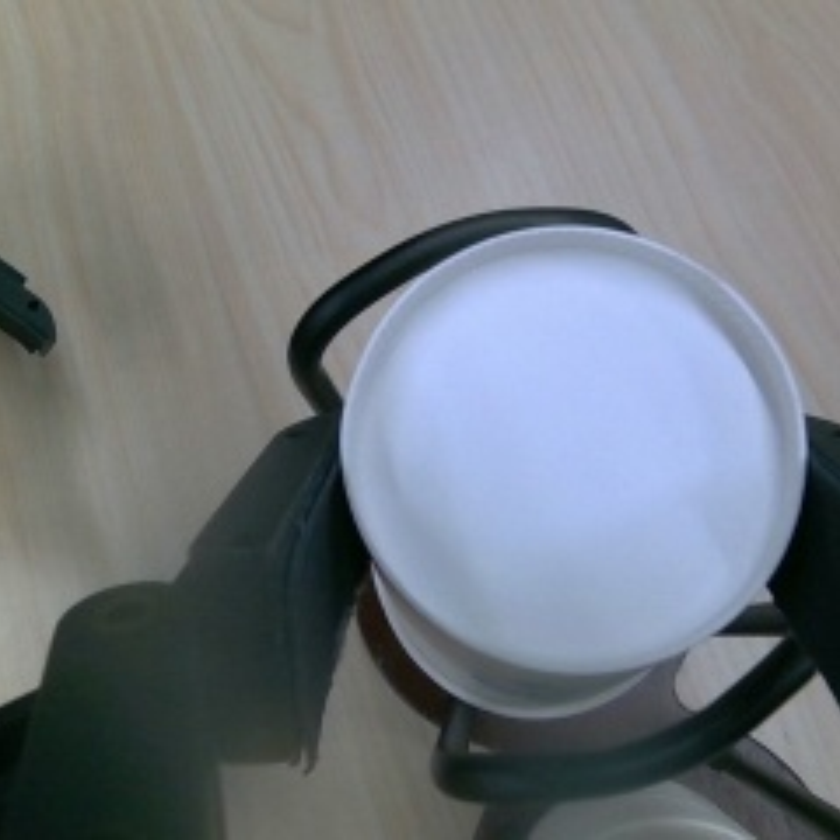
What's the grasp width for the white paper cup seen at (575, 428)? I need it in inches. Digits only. 2.0
